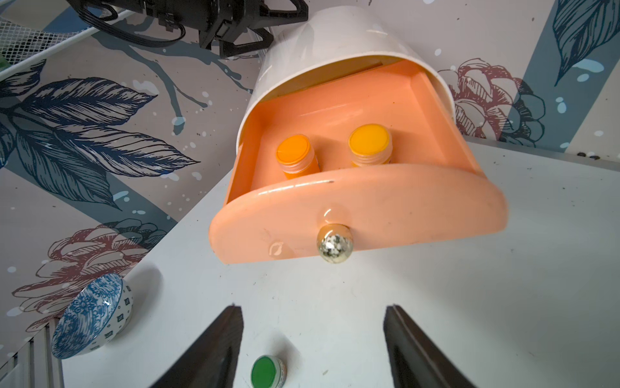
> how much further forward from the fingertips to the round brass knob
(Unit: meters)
The approach depth from the fingertips to the round brass knob is about 0.038 m.
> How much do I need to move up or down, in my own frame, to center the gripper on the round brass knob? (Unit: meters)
Aligning the fingers with the round brass knob, as seen in the wrist camera, takes a vertical move of 0.004 m up.
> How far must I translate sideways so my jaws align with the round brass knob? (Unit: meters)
For the fingers to line up with the round brass knob, the hand should shift 0.013 m right.
